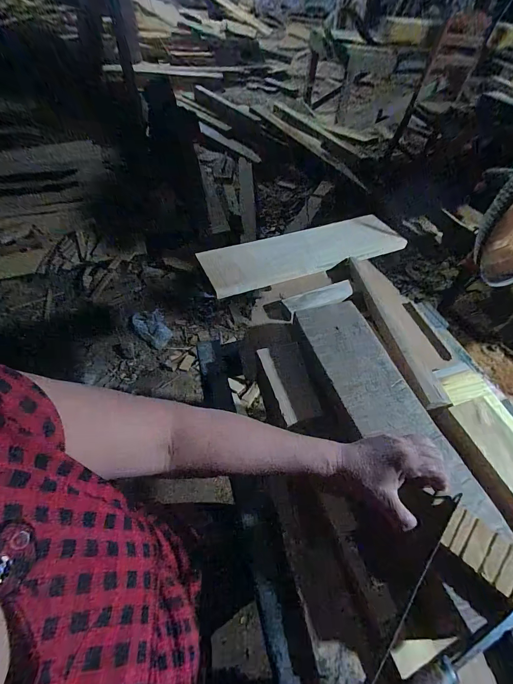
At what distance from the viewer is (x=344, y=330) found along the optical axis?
545mm

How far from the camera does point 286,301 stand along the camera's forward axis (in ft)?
2.22

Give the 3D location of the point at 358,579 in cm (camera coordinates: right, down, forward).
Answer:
(12.5, 29.1, 39.1)

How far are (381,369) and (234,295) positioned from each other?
35.6cm

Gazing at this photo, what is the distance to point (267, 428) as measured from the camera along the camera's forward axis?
1.248ft

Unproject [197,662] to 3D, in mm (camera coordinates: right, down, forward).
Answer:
(-61, 332, 330)

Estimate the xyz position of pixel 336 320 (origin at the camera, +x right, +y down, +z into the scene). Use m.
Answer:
(0.139, -0.037, 0.558)

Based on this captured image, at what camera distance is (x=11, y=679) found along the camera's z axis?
16.0 cm

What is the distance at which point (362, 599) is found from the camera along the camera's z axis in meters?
0.38

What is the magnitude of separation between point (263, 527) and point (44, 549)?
0.31 metres

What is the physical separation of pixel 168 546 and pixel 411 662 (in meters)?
0.30

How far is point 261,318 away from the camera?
680 millimetres

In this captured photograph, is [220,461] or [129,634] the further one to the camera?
[220,461]

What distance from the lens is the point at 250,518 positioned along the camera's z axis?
0.45 metres

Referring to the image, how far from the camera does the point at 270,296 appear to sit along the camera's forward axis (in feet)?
2.34

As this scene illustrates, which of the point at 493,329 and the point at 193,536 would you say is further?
the point at 493,329

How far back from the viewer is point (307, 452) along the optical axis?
368mm

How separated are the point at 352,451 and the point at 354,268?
500 mm

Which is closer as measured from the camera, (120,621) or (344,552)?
(120,621)

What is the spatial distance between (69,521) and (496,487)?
0.49m

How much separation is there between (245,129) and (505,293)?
5.396 feet

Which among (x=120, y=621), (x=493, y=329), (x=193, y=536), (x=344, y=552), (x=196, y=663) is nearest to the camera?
(x=120, y=621)

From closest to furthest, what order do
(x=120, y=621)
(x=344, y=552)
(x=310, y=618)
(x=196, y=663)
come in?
(x=120, y=621) < (x=196, y=663) < (x=310, y=618) < (x=344, y=552)
